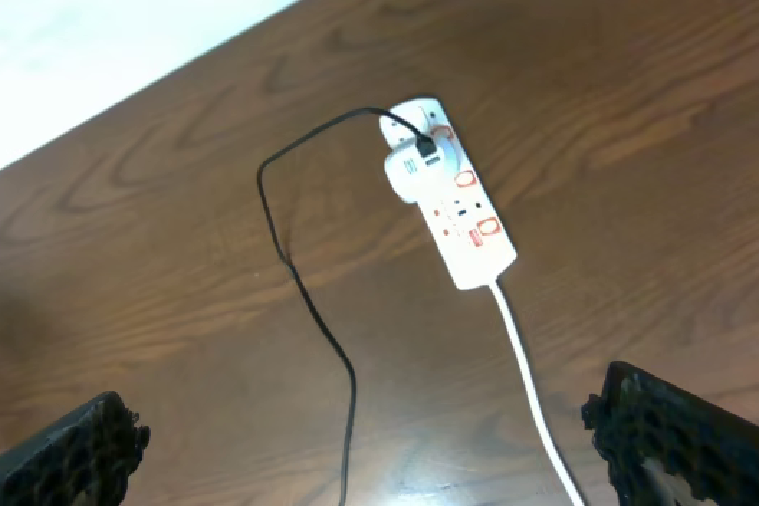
I want to know how far the narrow white power strip @ x=433, y=177 is from the camera.
A) 741 mm
B) 449 mm
B
Does the narrow white power strip @ x=433, y=177 lie on the left-hand or right-hand side of the gripper?
A) right
B) left
A
